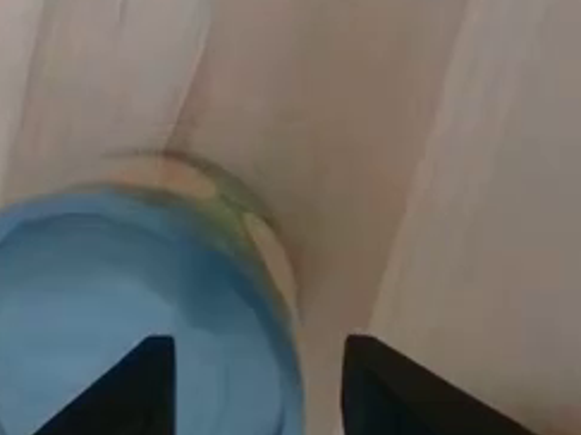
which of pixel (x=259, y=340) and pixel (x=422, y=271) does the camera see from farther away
Pixel (x=422, y=271).
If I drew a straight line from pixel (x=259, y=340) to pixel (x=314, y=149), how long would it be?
5.8 cm.
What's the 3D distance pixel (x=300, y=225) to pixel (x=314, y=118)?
2.2 cm.
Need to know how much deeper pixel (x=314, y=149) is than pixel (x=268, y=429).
4.5 cm.
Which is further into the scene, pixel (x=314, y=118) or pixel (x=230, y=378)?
Pixel (x=314, y=118).
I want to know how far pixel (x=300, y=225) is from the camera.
16.4 cm.
